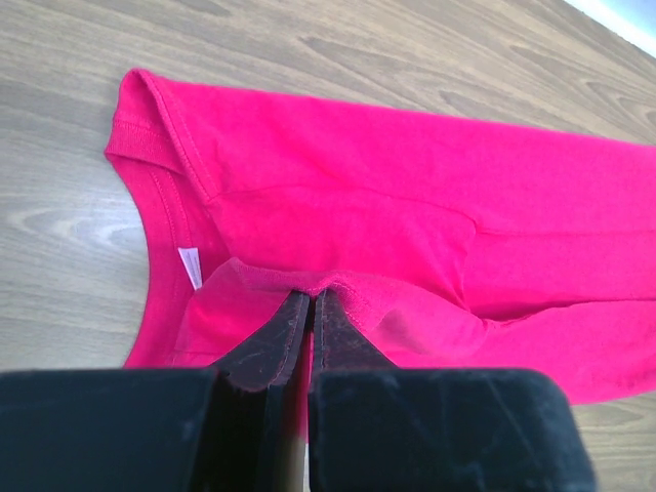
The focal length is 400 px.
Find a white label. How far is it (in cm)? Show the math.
Location: (191, 268)
Endpoints: (187, 248), (200, 287)
Size in pixels = √((200 - 187)² + (287 - 248)²) = 41 px
Actual size ≈ 2.5 cm
Distance = focal length · actual size / size in pixels = 400 · 2.5 / 41 = 24.4 cm
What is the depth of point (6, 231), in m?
0.228
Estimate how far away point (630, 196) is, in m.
0.400
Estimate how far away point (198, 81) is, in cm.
26.4
